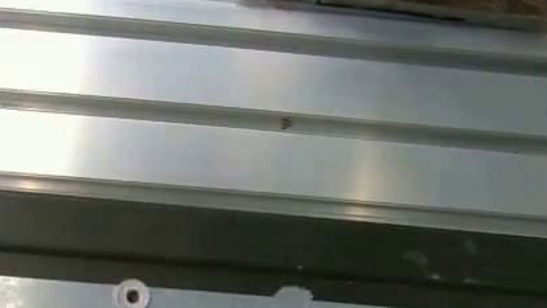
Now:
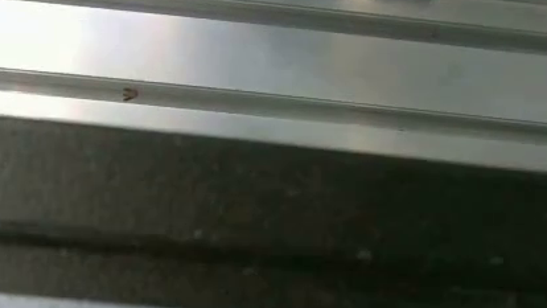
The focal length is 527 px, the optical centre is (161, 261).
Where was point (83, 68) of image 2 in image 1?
[253, 102]
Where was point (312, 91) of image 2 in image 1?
[444, 121]
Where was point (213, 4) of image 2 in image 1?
[360, 46]
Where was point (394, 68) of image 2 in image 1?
[512, 99]
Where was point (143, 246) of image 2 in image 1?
moved
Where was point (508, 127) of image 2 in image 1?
out of view
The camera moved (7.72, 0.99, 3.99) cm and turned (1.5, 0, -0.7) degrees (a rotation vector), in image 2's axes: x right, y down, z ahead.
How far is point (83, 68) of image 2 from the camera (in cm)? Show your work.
Match in image 1: (253, 102)
Lens distortion: small
Corrected for the turn = (253, 102) rotated by (-1.5, 0, 0.7) degrees = (254, 118)
Shift in x = 254 − 83 = 171 px
Pixels from centre = 254 − 161 = 93 px
Depth = (focal length × move right − pixels from centre × move ahead) / shift = (527 × 7.72 − 93 × 3.99) / 171 = (4068.44 − 371.07) / 171 = 3697.37 / 171 = 21.6 cm
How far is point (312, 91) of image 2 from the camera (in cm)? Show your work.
Match in image 1: (444, 121)
Lens distortion: small
Corrected for the turn = (444, 121) rotated by (-1.5, 0, 0.7) degrees = (444, 139)
Shift in x = 444 − 312 = 132 px
Pixels from centre = 444 − 161 = 283 px
Depth = (focal length × move right − pixels from centre × move ahead) / shift = (527 × 7.72 − 283 × 3.99) / 132 = (4068.44 − 1129.17) / 132 = 2939.27 / 132 = 22.3 cm
